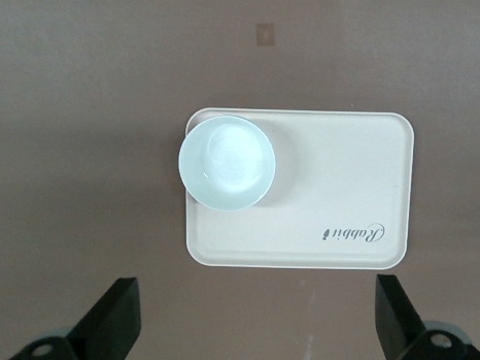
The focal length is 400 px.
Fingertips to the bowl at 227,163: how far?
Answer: From the end effector fingertips to the bowl at 227,163 it is 14.7 inches.
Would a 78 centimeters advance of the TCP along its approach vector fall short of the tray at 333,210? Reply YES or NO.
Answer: NO
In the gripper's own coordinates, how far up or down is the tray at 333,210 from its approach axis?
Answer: The gripper's vertical error to the tray at 333,210, expressed in its own frame, is 3.2 inches down.
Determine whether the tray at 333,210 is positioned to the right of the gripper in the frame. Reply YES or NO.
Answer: YES
